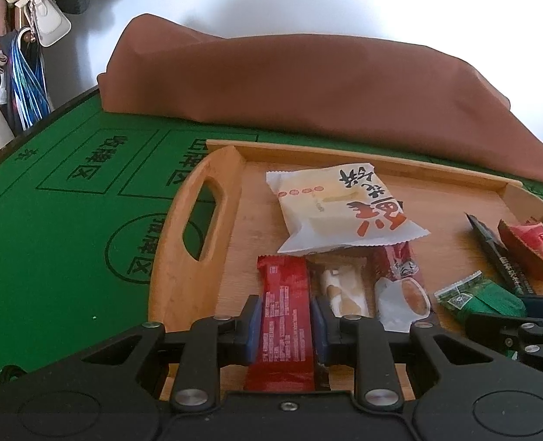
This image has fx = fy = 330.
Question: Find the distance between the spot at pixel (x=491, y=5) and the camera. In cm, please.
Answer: 61.2 cm

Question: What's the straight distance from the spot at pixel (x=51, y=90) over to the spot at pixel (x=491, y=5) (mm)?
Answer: 1445 mm

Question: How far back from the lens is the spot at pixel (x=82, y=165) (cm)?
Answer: 32.3 cm

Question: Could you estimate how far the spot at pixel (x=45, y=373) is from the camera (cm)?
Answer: 5.8 cm

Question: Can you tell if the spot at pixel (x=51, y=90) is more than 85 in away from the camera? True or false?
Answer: false

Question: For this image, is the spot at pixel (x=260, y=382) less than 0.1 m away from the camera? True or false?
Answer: false

